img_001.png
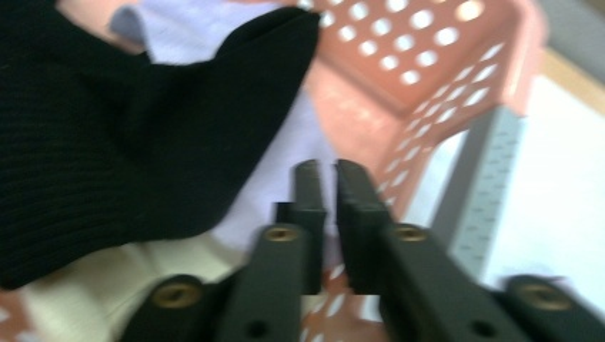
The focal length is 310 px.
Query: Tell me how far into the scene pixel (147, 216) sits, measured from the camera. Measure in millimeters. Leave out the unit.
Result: 102
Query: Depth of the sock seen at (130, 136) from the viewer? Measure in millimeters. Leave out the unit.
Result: 119
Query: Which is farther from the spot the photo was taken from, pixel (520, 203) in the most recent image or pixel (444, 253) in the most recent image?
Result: pixel (520, 203) in the most recent image
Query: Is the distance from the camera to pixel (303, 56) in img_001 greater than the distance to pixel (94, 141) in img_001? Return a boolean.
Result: true
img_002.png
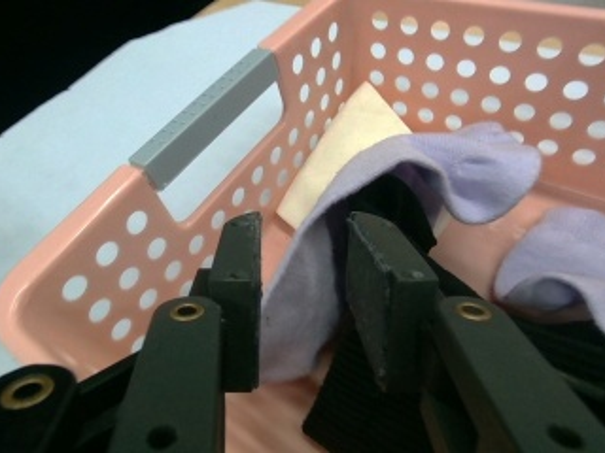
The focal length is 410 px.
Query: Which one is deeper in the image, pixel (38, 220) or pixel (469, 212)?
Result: pixel (38, 220)
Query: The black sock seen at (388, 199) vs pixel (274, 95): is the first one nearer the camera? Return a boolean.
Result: true
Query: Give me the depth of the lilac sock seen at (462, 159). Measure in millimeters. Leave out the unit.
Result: 154
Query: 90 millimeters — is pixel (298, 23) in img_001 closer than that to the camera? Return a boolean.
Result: false
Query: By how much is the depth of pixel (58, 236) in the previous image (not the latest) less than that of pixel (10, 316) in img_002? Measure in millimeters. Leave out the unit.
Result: 28
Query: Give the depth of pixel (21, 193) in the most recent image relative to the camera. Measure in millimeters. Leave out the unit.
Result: 266
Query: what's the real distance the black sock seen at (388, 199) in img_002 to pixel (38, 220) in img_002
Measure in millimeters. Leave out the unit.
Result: 219
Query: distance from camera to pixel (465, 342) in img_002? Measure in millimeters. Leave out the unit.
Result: 63
